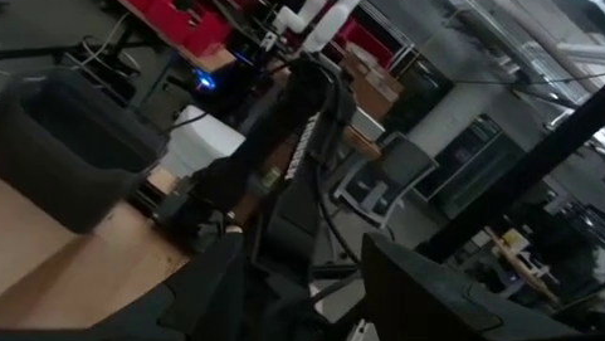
<question>Along the viewing direction, how far away is the spot at <53, 58>? Reply in plain English.</question>
<answer>Seen from the camera, the spot at <53, 58> lies at a depth of 2.64 metres.</answer>
<question>how far is the spot at <445, 135> from the spot at <53, 58> in real life
Reply in plain English.</question>
<answer>Taking depth into account, the spot at <53, 58> and the spot at <445, 135> are 4.23 metres apart.</answer>
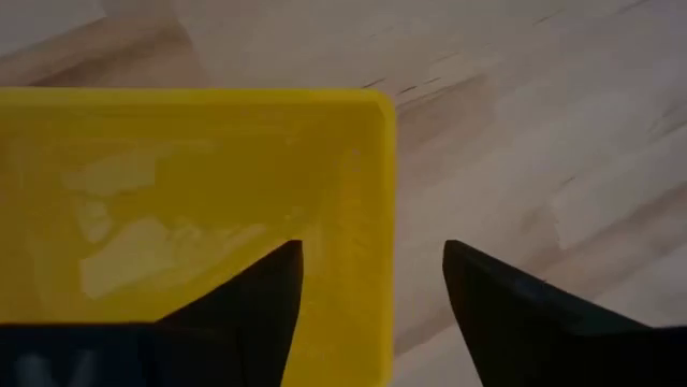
<question>Along the viewing direction, how far away is the spot at <324, 90>? Reply in plain English.</question>
<answer>Seen from the camera, the spot at <324, 90> lies at a depth of 0.17 metres.</answer>
<question>how far is the spot at <662, 228> from the spot at <481, 117> in real life
Reply in plain English.</question>
<answer>Taking depth into account, the spot at <481, 117> and the spot at <662, 228> are 0.18 metres apart.</answer>
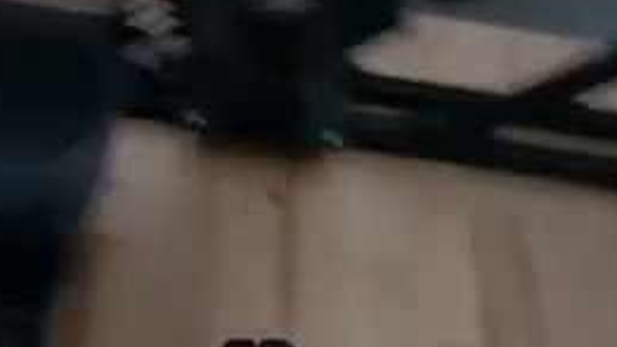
<question>Along the viewing direction, how far away is the spot at <53, 239>? Reply in plain English.</question>
<answer>Seen from the camera, the spot at <53, 239> lies at a depth of 0.39 metres.</answer>
<question>how far is the spot at <379, 244> from the spot at <27, 324> in real life
Reply in plain English.</question>
<answer>Taking depth into account, the spot at <27, 324> and the spot at <379, 244> are 0.26 metres apart.</answer>
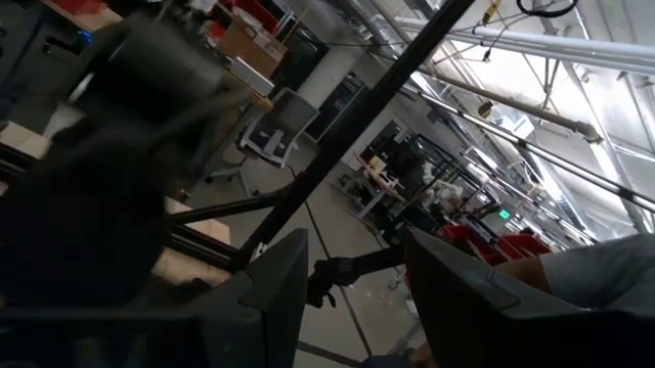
<question>Along the viewing direction, how far away is the spot at <403, 80>? Reply in plain English.</question>
<answer>Seen from the camera, the spot at <403, 80> lies at a depth of 0.65 metres.</answer>
<question>how far is the spot at <472, 282> from the spot at <177, 43> in real life
Reply in plain English.</question>
<answer>Taking depth into account, the spot at <177, 43> and the spot at <472, 282> are 0.20 metres apart.</answer>
